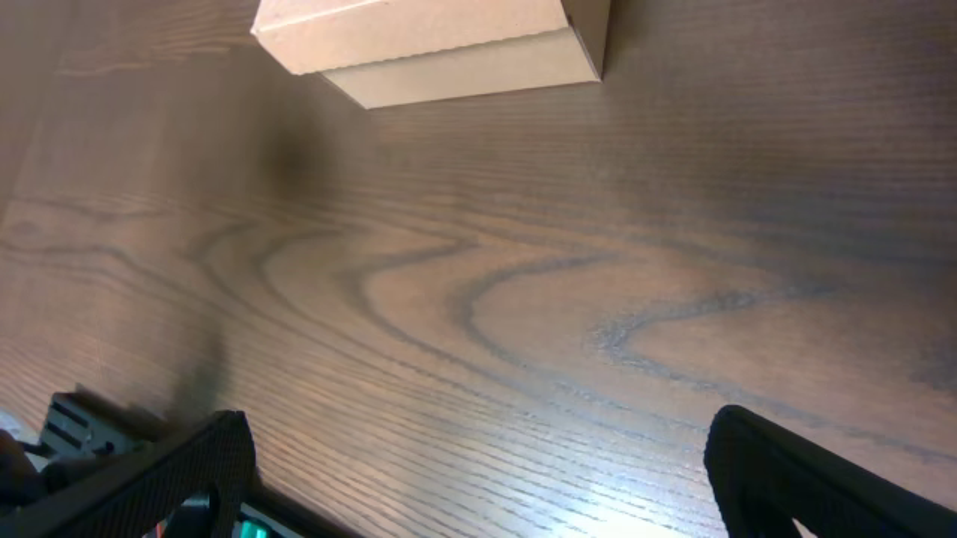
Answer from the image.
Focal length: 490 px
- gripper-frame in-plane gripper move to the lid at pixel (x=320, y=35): left 9.3 centimeters, then up 7.8 centimeters
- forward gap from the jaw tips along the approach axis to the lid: 24.5 centimeters
